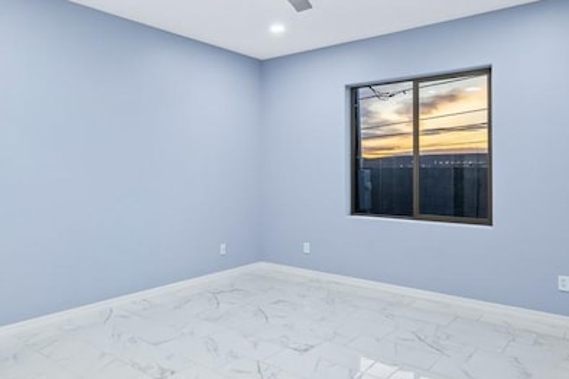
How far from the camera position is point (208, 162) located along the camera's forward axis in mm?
4936

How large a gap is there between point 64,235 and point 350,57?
11.3ft

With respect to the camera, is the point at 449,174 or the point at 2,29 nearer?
the point at 2,29

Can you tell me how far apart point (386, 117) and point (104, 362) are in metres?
3.69

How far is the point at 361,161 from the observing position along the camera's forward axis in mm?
5141

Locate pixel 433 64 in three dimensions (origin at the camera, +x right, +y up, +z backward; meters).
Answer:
(1.46, 1.24, -4.35)

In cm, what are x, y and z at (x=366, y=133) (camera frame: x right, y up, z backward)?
(93, 65, -511)

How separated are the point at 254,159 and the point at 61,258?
2.66 m

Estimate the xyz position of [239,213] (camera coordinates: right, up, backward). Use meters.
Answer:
(-0.57, -0.28, -5.33)

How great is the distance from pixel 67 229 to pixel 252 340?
180 cm

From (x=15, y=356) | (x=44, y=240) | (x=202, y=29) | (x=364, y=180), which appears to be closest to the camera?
(x=15, y=356)

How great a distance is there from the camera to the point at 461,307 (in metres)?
4.19

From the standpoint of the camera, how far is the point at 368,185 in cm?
514

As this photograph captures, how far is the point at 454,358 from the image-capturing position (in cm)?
313

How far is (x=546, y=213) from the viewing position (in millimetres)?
3819

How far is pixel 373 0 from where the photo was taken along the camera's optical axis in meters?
3.67

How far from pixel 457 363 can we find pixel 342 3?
9.50 feet

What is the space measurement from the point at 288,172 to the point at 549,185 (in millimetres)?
2688

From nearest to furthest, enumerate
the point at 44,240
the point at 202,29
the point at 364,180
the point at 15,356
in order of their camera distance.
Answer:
the point at 15,356
the point at 44,240
the point at 202,29
the point at 364,180

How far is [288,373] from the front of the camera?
2.82 metres

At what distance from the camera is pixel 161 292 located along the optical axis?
4386 millimetres

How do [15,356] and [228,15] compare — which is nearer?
[15,356]

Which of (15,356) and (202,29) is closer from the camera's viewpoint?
(15,356)
